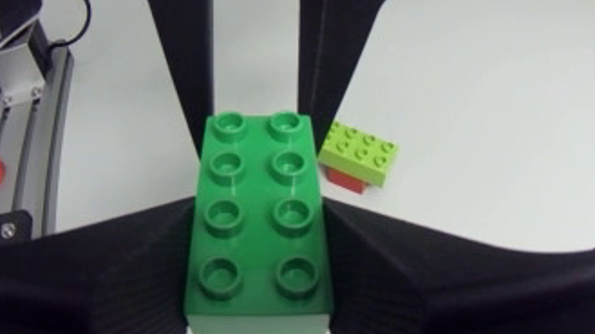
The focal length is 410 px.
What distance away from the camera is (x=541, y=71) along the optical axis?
432 mm

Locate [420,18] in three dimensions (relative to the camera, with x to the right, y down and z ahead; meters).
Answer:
(0.168, -0.192, 0.508)

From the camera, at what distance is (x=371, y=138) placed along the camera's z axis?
325 mm

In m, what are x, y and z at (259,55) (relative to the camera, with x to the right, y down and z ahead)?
(-0.044, -0.130, 0.466)

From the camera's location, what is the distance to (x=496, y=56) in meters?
0.451

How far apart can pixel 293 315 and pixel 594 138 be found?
1.396 feet

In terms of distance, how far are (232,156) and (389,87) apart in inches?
13.32

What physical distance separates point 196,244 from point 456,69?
0.418 m

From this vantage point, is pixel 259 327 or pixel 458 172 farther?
pixel 458 172

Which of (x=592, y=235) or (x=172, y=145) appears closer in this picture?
(x=592, y=235)

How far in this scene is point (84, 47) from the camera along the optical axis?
497 millimetres

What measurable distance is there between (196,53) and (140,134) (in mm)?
299

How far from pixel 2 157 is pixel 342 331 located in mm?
376

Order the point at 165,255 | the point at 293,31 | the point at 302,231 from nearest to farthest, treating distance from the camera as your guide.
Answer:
the point at 165,255 < the point at 302,231 < the point at 293,31

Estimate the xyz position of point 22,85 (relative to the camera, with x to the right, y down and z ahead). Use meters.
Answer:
(-0.301, -0.079, 0.374)

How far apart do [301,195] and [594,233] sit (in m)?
0.327

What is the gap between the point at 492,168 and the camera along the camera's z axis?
1.147 feet

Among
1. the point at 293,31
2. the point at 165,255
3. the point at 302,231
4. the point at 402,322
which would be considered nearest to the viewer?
the point at 402,322

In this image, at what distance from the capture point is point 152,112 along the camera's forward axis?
1.349 feet

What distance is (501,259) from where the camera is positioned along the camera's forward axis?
0.052 metres

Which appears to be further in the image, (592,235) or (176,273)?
(592,235)

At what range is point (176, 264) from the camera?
3.22 inches

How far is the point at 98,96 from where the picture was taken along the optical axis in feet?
1.412
